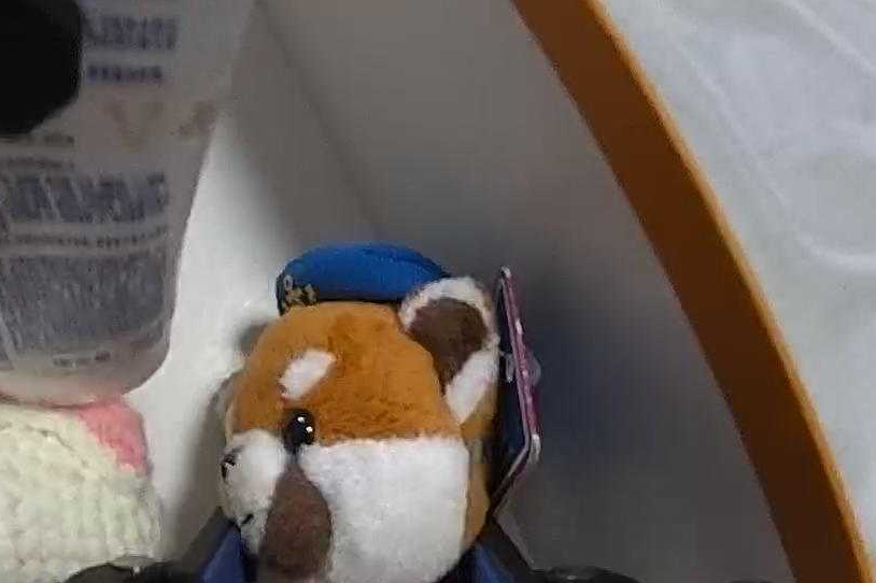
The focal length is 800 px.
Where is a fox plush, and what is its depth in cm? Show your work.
Pixel: (362, 403)
Opposite edges: (222, 480), (486, 492)
Size in the image = √((486 - 222)² + (492 - 480)²) = 264 px
True size ≈ 3.8 cm
Depth = focal length · true size / size in the image = 800 · 3.8 / 264 = 11.5 cm
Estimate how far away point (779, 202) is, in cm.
22.6
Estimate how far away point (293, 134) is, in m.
0.20
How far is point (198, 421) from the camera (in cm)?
17.4
